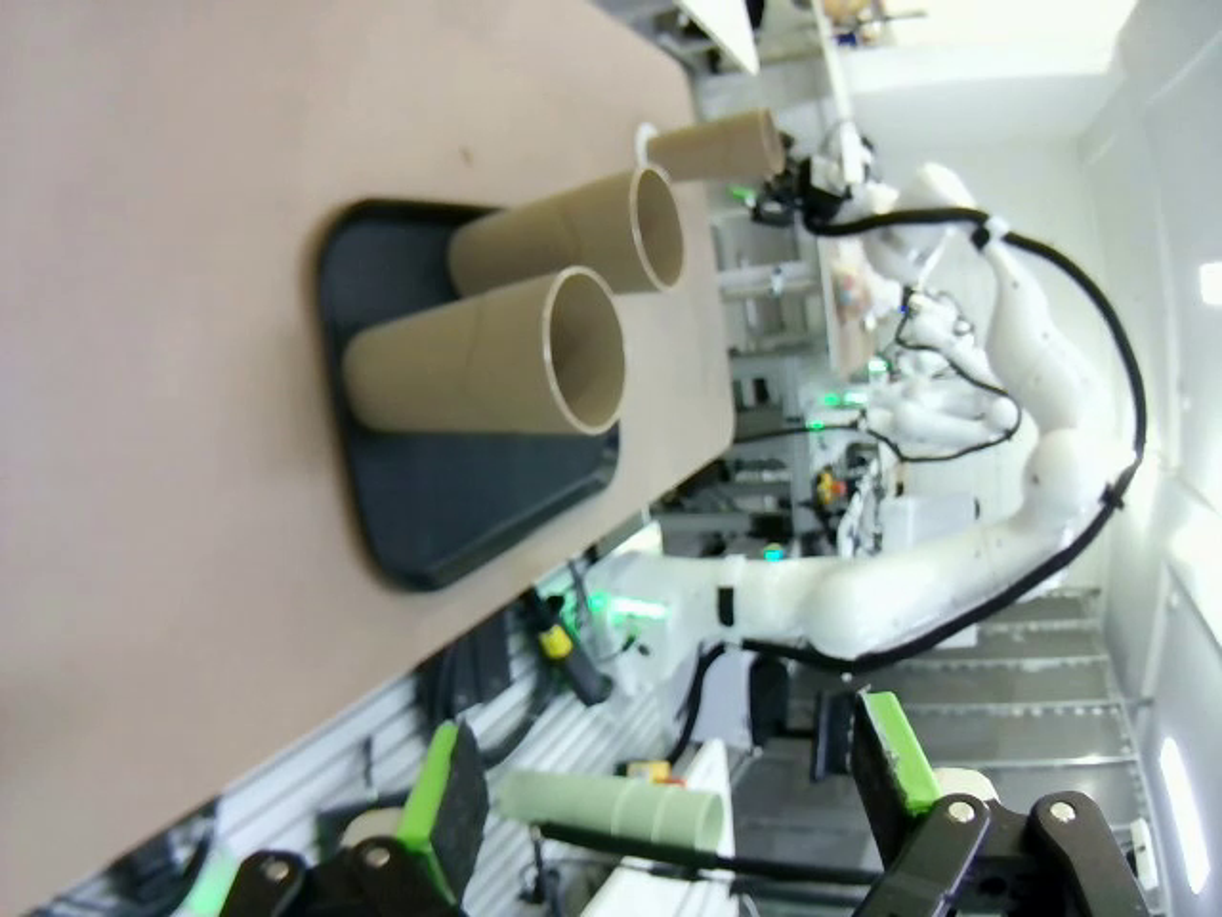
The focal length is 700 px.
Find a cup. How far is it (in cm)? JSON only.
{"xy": [520, 358], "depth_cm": 32.4}
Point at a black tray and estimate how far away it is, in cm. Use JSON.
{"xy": [447, 501], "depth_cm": 48.8}
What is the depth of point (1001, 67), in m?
2.917
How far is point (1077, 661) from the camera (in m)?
3.865
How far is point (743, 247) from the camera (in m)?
4.180
